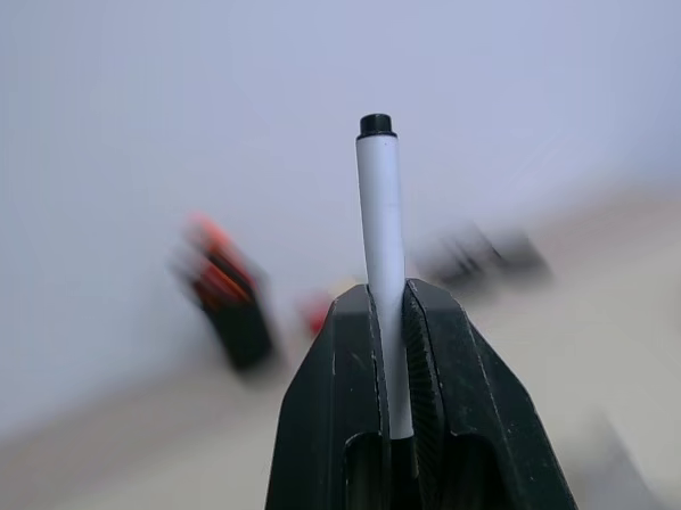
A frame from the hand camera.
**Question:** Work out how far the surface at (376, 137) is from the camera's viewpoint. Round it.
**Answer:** 4 inches

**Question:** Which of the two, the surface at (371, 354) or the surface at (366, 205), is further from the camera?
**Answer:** the surface at (366, 205)

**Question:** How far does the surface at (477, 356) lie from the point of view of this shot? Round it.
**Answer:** 3 inches

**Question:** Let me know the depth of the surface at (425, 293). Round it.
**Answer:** 3 inches

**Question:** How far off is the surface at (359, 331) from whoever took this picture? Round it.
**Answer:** 3 inches

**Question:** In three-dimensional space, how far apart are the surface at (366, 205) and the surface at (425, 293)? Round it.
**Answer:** 1 inch

